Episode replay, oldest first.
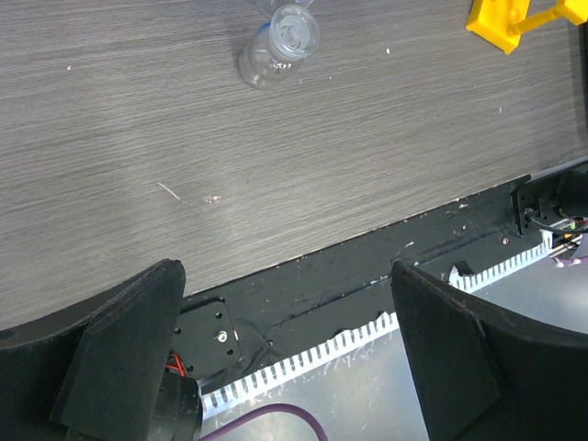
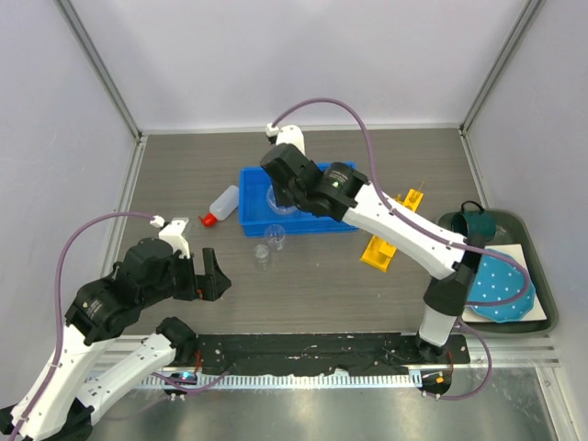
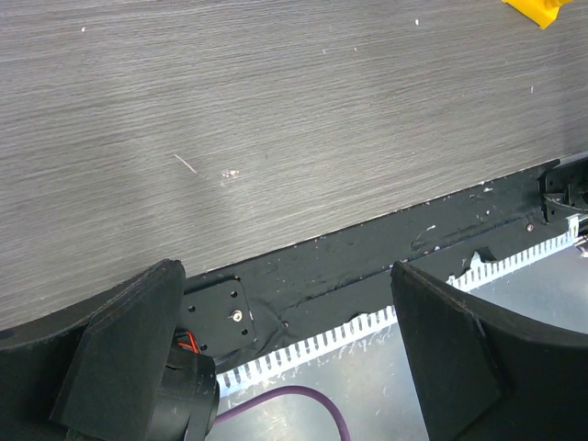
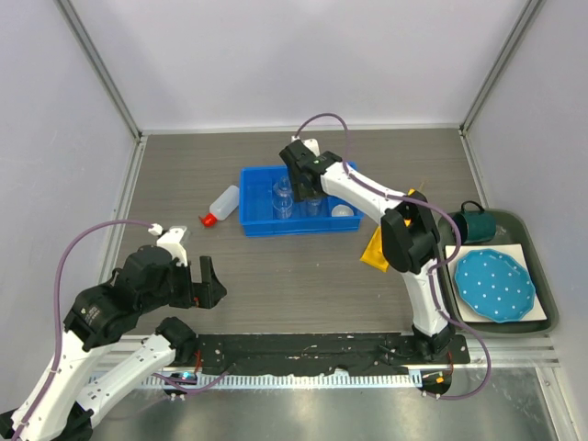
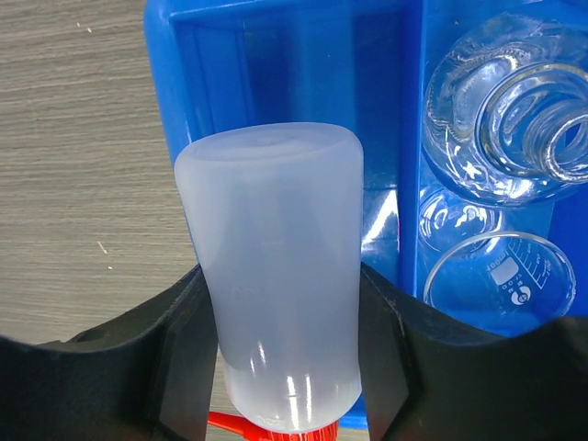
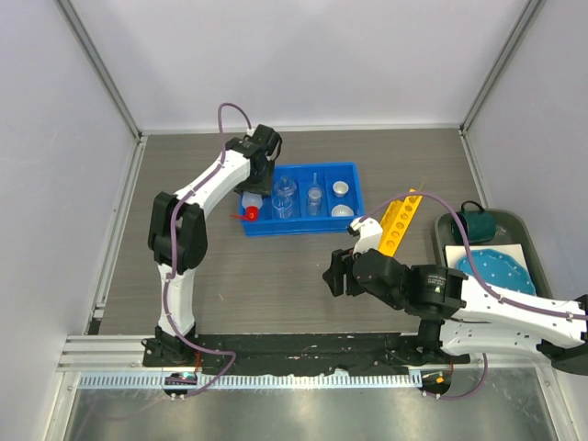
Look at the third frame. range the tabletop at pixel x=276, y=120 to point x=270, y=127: 0.9 centimeters
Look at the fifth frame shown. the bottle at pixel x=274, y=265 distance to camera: 10.2 centimeters
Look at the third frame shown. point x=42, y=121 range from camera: 27.4 centimeters
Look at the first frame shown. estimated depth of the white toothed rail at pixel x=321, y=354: 40.4 centimeters
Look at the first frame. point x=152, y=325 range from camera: 11.5 centimeters
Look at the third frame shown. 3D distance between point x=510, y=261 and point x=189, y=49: 45.7 centimeters
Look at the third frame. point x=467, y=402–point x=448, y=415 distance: 1.3 centimeters
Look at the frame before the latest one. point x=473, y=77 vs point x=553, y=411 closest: point x=553, y=411
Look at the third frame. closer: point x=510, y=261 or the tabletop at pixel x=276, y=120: the tabletop at pixel x=276, y=120
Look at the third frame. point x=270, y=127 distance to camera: 33.7 centimeters
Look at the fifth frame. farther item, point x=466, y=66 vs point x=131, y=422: point x=466, y=66
